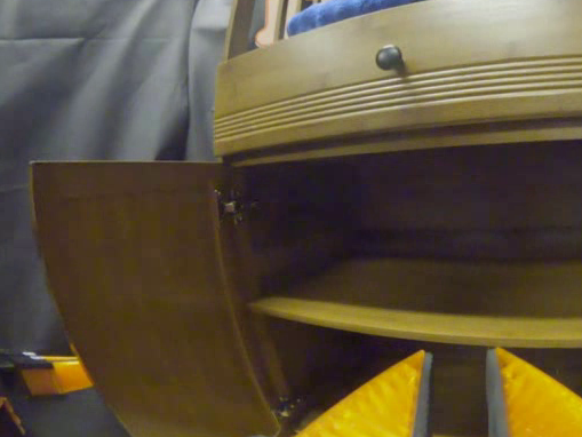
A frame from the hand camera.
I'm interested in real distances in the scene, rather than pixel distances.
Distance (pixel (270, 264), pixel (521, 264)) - 16.3 in
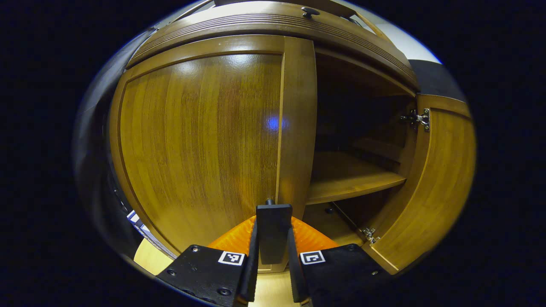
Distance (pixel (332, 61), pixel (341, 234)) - 19.4 in
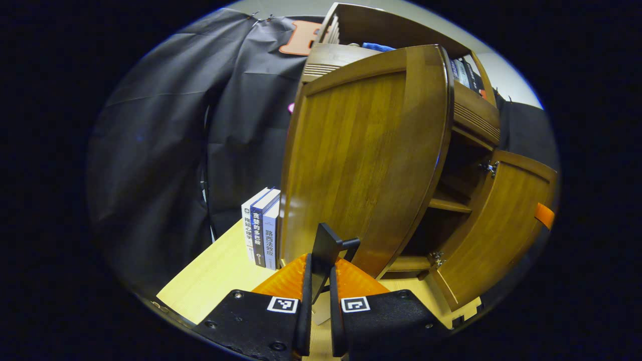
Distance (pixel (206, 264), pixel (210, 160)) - 16.9 in
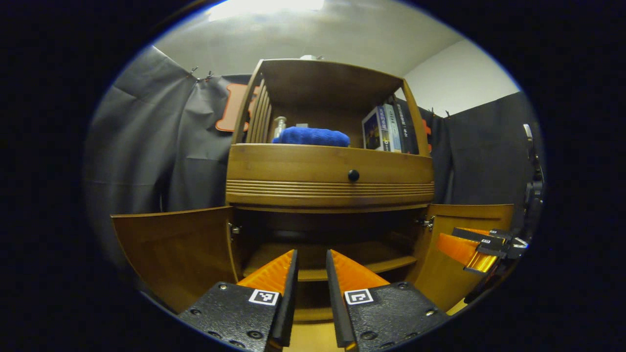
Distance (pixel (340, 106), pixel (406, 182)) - 22.5 in
